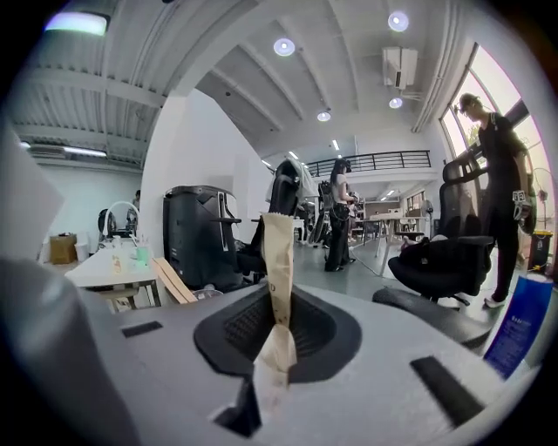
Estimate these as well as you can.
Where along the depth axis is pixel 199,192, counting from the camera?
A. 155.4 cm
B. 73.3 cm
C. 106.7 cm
C. 106.7 cm
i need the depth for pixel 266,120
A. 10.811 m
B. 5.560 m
B. 5.560 m
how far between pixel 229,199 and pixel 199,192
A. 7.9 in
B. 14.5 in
B. 14.5 in
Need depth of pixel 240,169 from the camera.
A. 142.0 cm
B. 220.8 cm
B. 220.8 cm
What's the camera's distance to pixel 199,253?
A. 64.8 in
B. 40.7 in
B. 40.7 in
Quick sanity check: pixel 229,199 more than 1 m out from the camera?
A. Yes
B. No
A. Yes
